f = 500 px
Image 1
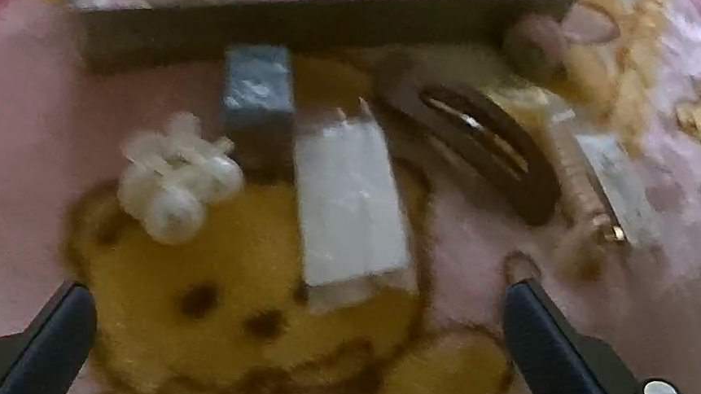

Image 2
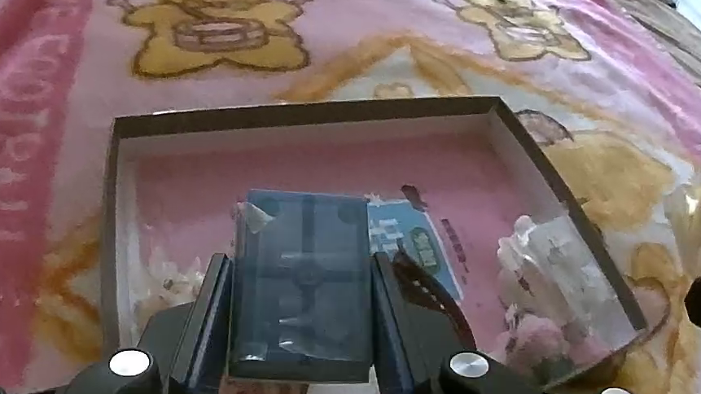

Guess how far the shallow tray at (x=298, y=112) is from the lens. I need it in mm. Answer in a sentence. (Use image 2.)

The camera's distance to the shallow tray at (x=298, y=112) comes out to 352 millimetres.

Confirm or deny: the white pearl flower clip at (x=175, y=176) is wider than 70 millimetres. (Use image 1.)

no

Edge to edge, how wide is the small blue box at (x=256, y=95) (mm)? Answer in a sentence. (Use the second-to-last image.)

The width of the small blue box at (x=256, y=95) is 31 millimetres.

